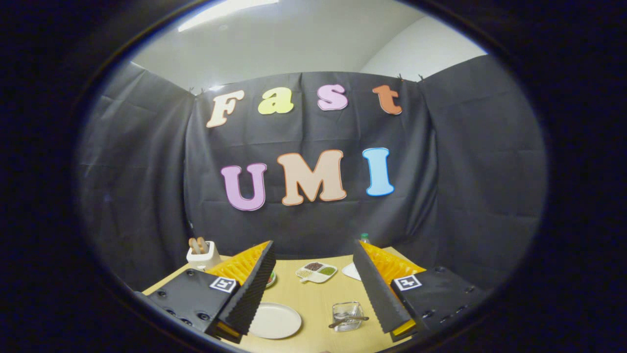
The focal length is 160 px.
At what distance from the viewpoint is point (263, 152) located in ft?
2.673

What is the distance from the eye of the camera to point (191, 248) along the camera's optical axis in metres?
0.481

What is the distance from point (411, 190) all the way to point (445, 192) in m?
0.243

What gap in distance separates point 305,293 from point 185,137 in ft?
4.141

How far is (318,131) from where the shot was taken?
81.5 centimetres

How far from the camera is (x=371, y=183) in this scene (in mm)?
822

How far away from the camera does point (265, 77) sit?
80.7 cm

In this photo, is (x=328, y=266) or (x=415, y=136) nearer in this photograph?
(x=328, y=266)

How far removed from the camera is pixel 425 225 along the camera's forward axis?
77.6 cm

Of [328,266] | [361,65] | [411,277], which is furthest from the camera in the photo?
[361,65]

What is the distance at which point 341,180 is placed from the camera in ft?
2.710

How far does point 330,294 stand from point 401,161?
0.830 meters

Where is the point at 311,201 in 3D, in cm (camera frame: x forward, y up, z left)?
(82.8, -10.9, 2.6)

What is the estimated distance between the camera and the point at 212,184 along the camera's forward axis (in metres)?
0.807

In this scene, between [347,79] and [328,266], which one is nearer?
[328,266]

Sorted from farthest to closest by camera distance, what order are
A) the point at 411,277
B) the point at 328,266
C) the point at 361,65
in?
1. the point at 361,65
2. the point at 328,266
3. the point at 411,277

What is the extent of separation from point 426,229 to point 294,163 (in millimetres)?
896

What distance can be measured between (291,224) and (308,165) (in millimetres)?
370

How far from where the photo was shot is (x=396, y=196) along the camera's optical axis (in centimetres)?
80.9

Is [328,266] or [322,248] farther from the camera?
[322,248]

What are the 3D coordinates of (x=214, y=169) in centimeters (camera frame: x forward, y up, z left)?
(80.7, 8.7, 59.9)

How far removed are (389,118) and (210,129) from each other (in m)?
1.103

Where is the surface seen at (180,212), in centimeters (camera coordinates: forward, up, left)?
(75.2, -21.9, 89.3)
